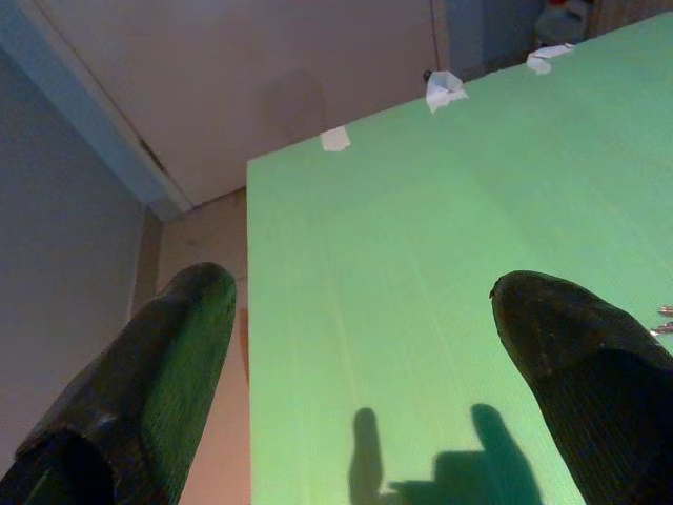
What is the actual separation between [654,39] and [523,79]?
0.142 m

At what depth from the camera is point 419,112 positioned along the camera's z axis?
1.646ft

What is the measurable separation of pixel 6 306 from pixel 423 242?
2.448ft

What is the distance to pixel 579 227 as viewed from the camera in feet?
1.103

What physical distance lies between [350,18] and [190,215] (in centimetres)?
74.4

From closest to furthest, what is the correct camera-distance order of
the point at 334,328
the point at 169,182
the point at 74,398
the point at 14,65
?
the point at 74,398 → the point at 334,328 → the point at 14,65 → the point at 169,182

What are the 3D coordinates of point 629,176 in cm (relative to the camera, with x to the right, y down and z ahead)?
(24.4, -6.8, 35.4)

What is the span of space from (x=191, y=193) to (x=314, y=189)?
950 mm

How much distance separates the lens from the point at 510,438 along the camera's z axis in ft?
0.852

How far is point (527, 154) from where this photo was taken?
1.331 ft

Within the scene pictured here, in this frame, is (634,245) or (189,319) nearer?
(189,319)

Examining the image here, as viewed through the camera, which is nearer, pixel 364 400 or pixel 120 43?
pixel 364 400

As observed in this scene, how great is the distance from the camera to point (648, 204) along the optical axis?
331 mm

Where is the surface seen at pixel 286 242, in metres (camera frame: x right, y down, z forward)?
(-0.054, -0.014, 0.429)

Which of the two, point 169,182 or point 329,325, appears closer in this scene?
point 329,325

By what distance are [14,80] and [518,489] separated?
3.944ft

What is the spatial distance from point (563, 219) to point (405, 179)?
6.03 inches

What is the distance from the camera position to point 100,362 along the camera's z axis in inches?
2.55

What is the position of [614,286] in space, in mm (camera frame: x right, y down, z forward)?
(194, 21, 298)

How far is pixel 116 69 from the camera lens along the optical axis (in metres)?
1.011

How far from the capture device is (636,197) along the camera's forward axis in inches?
13.33

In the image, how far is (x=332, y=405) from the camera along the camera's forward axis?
0.307 m

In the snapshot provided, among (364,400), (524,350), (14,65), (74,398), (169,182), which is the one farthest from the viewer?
(169,182)
